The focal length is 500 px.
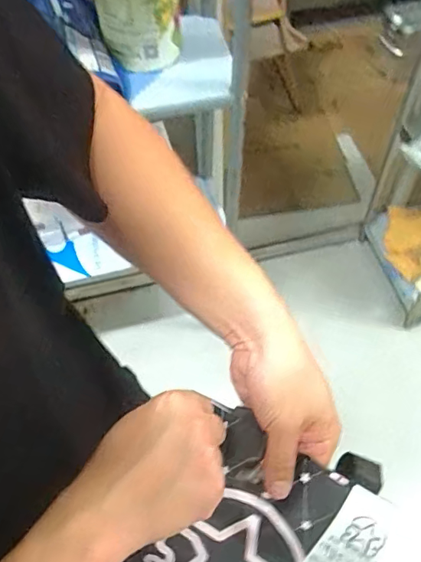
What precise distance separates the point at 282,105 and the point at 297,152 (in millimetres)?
241

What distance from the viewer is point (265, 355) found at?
37.8 cm

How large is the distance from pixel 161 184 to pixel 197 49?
0.861 meters

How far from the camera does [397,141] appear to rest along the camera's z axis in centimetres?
146.8

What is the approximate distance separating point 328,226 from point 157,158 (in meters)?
1.565

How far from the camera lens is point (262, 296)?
1.311 feet

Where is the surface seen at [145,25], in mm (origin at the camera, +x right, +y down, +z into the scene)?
(-113, -425, 1015)

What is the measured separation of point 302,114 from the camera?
2.166m

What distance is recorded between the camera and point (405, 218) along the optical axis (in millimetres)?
1752

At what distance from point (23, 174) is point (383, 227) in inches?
63.38

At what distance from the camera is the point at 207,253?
41.1 centimetres

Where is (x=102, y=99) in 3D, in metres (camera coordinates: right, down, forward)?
(-0.083, -0.129, 0.429)

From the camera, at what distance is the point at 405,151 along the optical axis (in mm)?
1371

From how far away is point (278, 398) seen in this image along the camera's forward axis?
0.367m

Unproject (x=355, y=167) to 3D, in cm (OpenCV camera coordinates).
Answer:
(56.4, -39.6, 208.3)

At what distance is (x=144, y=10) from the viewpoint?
100.2 cm

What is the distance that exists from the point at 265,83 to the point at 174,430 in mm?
2161
